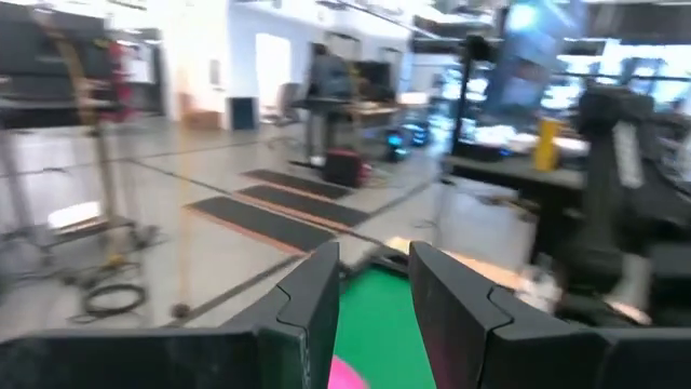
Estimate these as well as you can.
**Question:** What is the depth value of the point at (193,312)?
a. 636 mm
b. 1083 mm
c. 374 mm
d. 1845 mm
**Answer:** d

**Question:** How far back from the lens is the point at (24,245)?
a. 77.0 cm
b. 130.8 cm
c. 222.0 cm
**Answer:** c

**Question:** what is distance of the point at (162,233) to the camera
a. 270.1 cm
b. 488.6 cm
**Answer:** a

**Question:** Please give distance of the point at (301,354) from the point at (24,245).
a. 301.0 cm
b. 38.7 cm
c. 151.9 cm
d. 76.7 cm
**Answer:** a

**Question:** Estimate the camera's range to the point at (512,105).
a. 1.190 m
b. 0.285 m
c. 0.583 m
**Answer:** a

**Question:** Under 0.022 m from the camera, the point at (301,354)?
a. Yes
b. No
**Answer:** b

